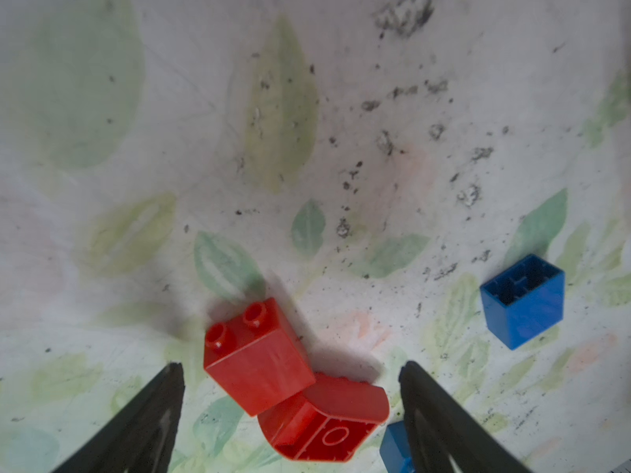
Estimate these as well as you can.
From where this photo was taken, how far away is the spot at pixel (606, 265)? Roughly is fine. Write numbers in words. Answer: seventeen centimetres
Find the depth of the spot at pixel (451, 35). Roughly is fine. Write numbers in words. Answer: eight centimetres
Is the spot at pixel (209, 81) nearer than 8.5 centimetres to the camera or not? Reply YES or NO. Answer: YES
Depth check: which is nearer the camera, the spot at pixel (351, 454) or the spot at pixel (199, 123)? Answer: the spot at pixel (199, 123)
